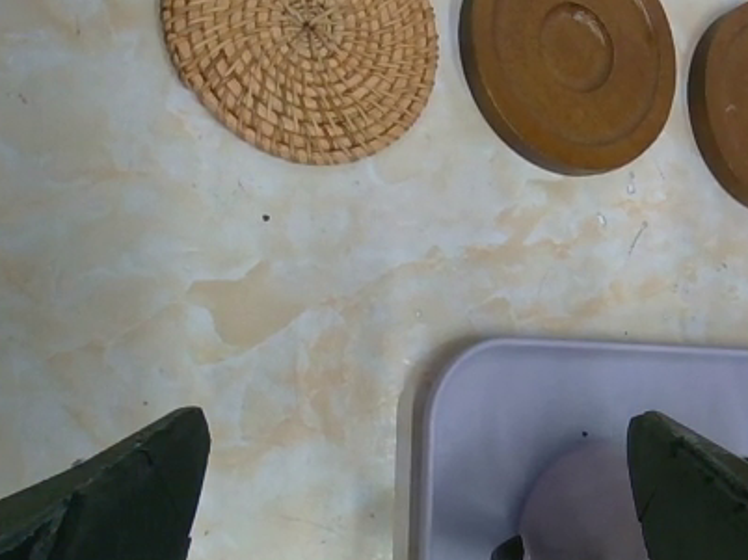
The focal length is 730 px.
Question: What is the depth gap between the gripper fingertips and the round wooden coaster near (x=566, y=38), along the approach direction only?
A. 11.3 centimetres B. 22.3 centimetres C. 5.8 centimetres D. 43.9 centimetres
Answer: B

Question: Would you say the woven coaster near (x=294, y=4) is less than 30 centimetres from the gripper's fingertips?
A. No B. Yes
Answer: B

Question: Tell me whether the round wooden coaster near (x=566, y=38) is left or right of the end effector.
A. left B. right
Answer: B

